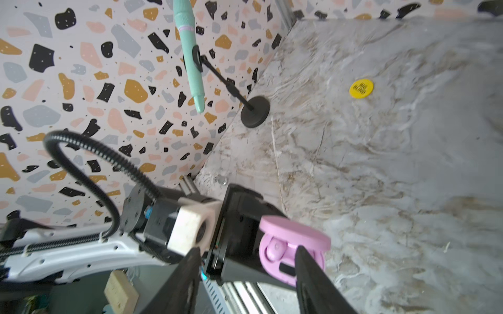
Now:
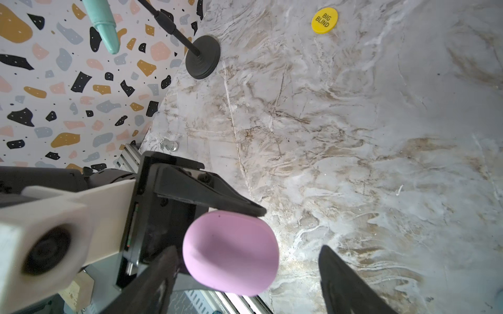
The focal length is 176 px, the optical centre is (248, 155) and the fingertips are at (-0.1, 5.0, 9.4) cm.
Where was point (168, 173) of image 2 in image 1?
[247, 199]
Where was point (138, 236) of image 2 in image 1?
[224, 240]
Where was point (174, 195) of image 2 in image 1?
[251, 214]
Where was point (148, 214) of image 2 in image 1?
[232, 225]
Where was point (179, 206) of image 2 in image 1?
[247, 224]
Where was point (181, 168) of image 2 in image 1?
[254, 197]
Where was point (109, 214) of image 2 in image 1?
[213, 221]
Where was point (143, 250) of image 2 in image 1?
[227, 250]
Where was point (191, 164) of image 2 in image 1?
[257, 195]
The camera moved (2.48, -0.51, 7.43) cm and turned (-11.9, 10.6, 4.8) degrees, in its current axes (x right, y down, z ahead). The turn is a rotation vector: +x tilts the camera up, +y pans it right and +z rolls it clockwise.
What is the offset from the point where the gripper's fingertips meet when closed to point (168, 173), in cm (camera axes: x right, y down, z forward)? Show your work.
Match in image 1: (247, 199)
Lens distortion: small
With the camera's turn undone = (247, 199) rotated by (11.9, -10.6, -4.8) degrees = (217, 163)
Disparity in x = 217 - 168 = 49 px
Pixels from centre = 217 - 248 = -31 px
Depth = (focal length * move right - pixels from centre * move ahead) / disparity = (176 * 2.48 - (-31) * 7.43) / 49 = (436.48 - (-230.33)) / 49 = 666.81 / 49 = 13.6 cm
Right of the camera = (x - centre x) * depth / focal length = (168 - 248) * 13.6 / 176 = -6.2 cm
Down from the camera = (y - centre y) * depth / focal length = (173 - 155) * 13.6 / 176 = 1.4 cm
Offset = (right, down, depth) - fingertips = (-6.2, 1.4, 13.6) - (-0.1, 5.0, 9.4) = (-6.1, -3.6, 4.2) cm
Would the fingertips close on that exact spot? no
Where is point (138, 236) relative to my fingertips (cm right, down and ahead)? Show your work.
Match in image 1: (224, 240)
Lens distortion: small
With the camera's turn undone = (224, 240) rotated by (11.9, -10.6, -4.8) degrees = (198, 204)
Disparity in x = 198 - 138 = 60 px
Pixels from centre = 198 - 248 = -50 px
Depth = (focal length * move right - pixels from centre * move ahead) / disparity = (176 * 2.48 - (-50) * 7.43) / 60 = (436.48 - (-371.5)) / 60 = 807.98 / 60 = 13.5 cm
Right of the camera: about -8.4 cm
Down from the camera: about 5.9 cm
Offset = (right, down, depth) - fingertips = (-8.4, 5.9, 13.5) - (-0.1, 5.0, 9.4) = (-8.3, 0.9, 4.1) cm
Would the fingertips close on that exact spot? no
